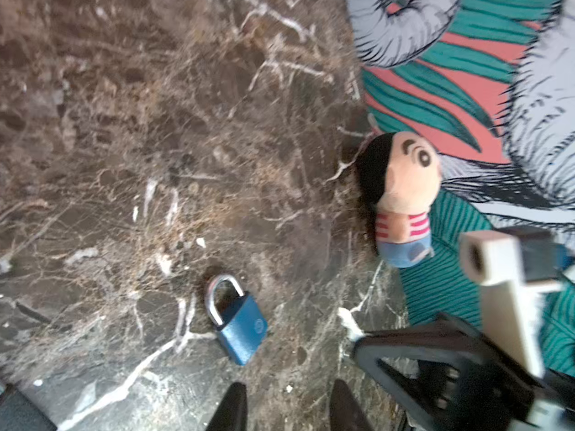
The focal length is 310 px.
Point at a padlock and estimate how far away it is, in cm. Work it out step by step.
Location: (240, 324)
Edge pixels: (216, 328), (256, 305)
Apparent size = √((256 - 216)² + (328 - 305)²) = 46 px
Actual size ≈ 3.4 cm
Depth = focal length · actual size / apparent size = 310 · 3.4 / 46 = 22.9 cm
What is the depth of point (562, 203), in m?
0.435
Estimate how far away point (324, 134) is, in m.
0.367
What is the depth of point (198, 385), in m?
0.210
